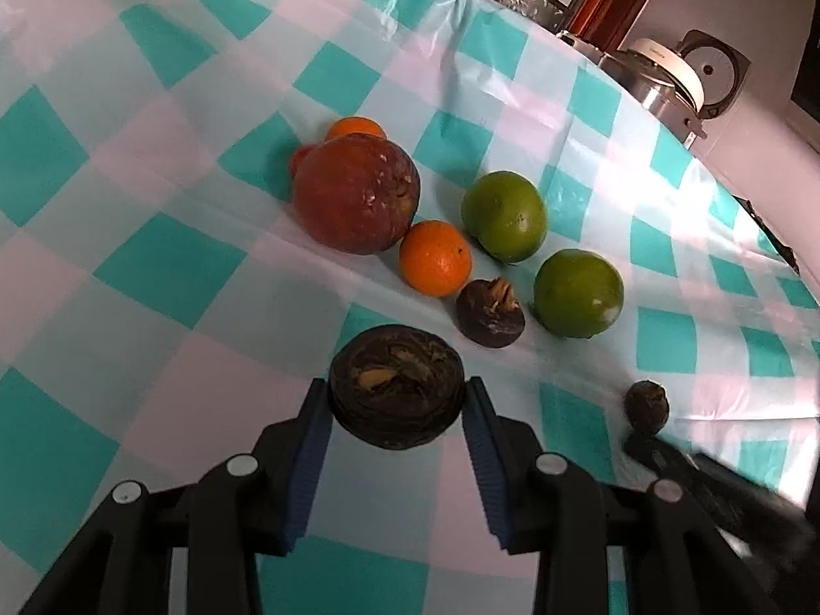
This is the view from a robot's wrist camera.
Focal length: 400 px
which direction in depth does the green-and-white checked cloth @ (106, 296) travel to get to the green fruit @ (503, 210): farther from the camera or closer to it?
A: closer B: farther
B
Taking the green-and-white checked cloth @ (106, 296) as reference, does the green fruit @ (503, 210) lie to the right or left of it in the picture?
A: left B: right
B
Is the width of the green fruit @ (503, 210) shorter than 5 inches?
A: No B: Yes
B
